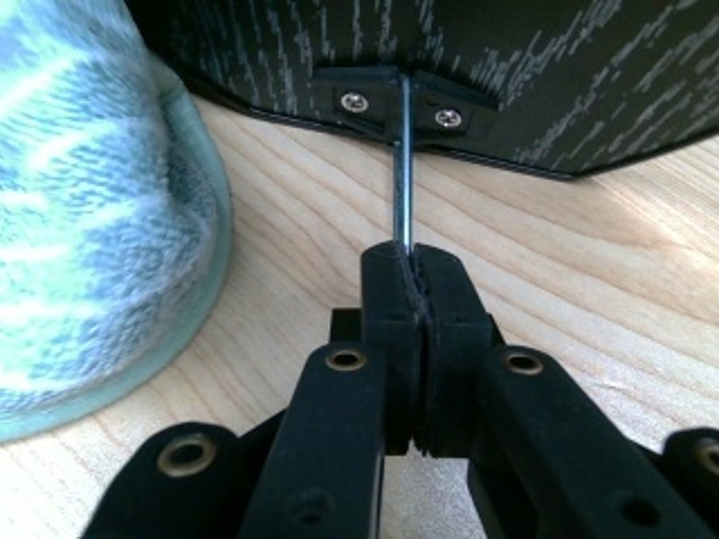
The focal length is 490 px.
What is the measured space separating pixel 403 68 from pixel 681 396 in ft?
0.325

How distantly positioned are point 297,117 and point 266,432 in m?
0.102

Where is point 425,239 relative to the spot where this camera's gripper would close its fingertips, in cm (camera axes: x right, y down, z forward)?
(0.8, -1.5, 1.9)

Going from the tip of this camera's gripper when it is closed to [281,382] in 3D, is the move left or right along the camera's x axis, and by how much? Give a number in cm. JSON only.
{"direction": "left", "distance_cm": 2.7}

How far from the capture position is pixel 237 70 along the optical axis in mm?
129

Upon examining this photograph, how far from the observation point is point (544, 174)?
0.143 m

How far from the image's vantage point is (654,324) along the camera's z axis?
0.124 metres

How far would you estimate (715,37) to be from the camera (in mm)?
86

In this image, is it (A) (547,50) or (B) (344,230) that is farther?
(B) (344,230)

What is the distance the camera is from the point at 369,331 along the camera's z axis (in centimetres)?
7.6

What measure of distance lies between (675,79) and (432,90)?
49 millimetres

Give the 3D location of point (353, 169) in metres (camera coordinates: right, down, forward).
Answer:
(-0.002, -0.029, 0.141)

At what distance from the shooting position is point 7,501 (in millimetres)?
90

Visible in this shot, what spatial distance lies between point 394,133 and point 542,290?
0.057m

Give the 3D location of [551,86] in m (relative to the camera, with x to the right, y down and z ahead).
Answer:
(0.043, -0.041, 0.108)

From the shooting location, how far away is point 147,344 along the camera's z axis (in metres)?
0.102

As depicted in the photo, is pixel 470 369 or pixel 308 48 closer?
pixel 470 369

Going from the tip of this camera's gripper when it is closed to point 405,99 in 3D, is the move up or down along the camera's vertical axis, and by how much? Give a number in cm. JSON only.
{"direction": "up", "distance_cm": 4.2}

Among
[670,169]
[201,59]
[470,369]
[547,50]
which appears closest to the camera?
[470,369]

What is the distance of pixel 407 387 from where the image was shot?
7.7 centimetres

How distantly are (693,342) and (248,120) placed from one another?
0.448 ft

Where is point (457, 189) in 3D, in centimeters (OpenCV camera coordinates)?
(2.8, -2.3, 14.1)

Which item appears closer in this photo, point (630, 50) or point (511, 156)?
point (630, 50)

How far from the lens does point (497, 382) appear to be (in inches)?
2.62

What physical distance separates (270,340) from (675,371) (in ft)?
0.320

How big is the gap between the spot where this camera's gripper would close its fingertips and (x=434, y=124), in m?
0.041

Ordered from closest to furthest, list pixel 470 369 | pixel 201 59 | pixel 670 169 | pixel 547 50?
pixel 470 369, pixel 547 50, pixel 201 59, pixel 670 169
